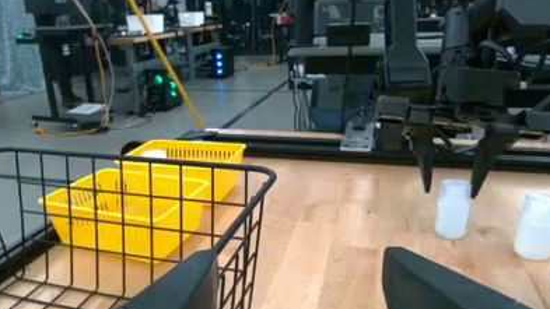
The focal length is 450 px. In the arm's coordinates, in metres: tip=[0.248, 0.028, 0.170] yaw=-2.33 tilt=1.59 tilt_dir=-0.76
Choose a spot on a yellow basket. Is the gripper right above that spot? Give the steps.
Yellow basket: pixel (164, 227)
Going straight down, the gripper lands: below the image
Offset right in the image: about -0.113 m
Offset up in the image: about 0.328 m
Image right, in the arm's axes = (cos(yaw), sin(yaw)) = (cos(-2.33), sin(-2.33)) = (-0.688, -0.725)
Image up, in the arm's axes = (-sin(yaw), cos(yaw)) = (0.725, -0.688)
Move = offset right * image right + offset up * image up = -0.113 * (-0.688, -0.725) + 0.328 * (0.725, -0.688) = (0.316, -0.144) m
New position = tip + move = (0.248, 0.028) + (0.316, -0.144) = (0.564, -0.116) m
Distance to move = sqrt(0.316^2 + (-0.144)^2) = 0.347 m
Lined up (within 0.02 m)? 0.347 >= 0.02, so no
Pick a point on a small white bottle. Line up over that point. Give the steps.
Small white bottle: pixel (454, 202)
Going straight down, the gripper lands: below the image
Offset right in the image: about 0.199 m
Offset up in the image: about 0.368 m
Image right, in the arm's axes = (cos(yaw), sin(yaw)) = (cos(-2.33), sin(-2.33)) = (-0.688, -0.725)
Image up, in the arm's axes = (-sin(yaw), cos(yaw)) = (0.725, -0.688)
Move = offset right * image right + offset up * image up = 0.199 * (-0.688, -0.725) + 0.368 * (0.725, -0.688) = (0.130, -0.397) m
New position = tip + move = (0.248, 0.028) + (0.130, -0.397) = (0.378, -0.369) m
Distance to move = sqrt(0.130^2 + (-0.397)^2) = 0.418 m
Lined up to begin with (within 0.02 m)? 0.418 >= 0.02, so no
